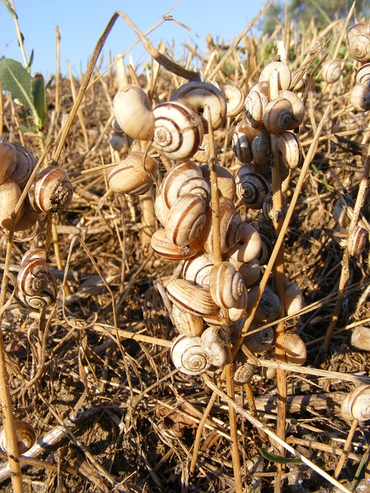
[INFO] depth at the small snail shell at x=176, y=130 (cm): 17
